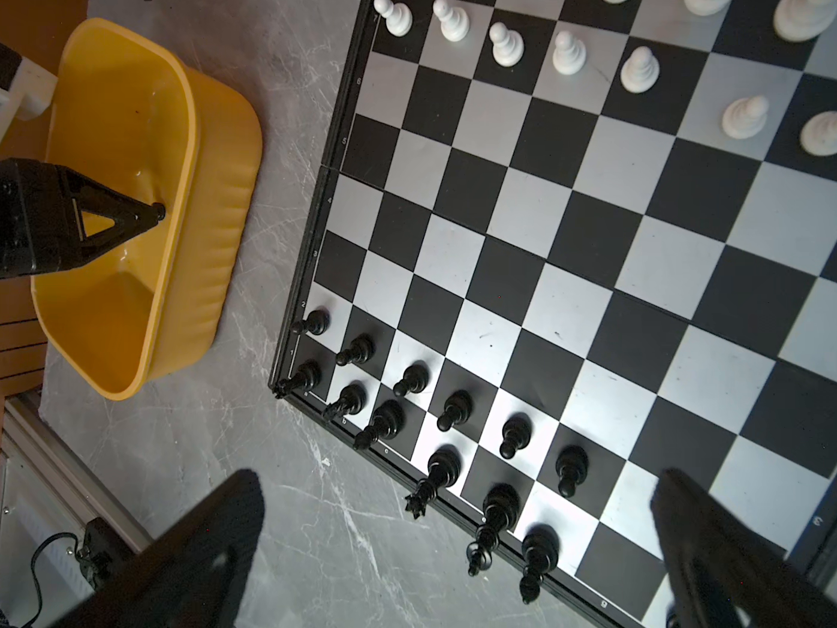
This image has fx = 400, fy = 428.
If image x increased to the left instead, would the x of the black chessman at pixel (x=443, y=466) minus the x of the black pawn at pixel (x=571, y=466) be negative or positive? Positive.
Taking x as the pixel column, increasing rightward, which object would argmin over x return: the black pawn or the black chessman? The black chessman.
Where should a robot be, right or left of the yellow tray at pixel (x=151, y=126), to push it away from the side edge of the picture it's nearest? Left.
